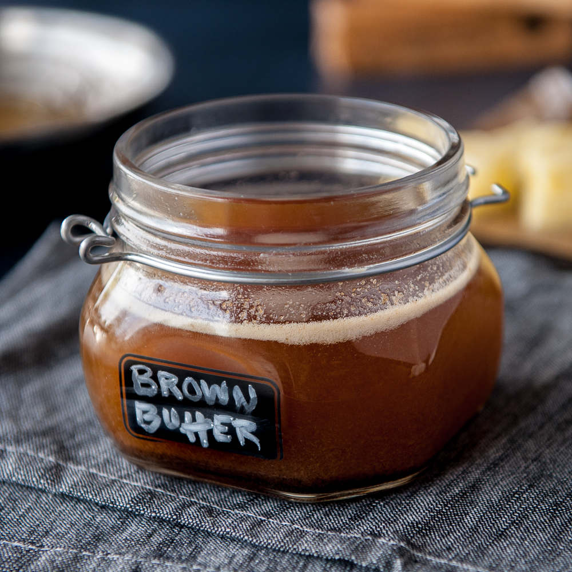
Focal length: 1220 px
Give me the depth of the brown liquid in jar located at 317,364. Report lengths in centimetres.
31.0 cm
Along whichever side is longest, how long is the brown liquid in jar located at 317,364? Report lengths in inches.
4.3 in
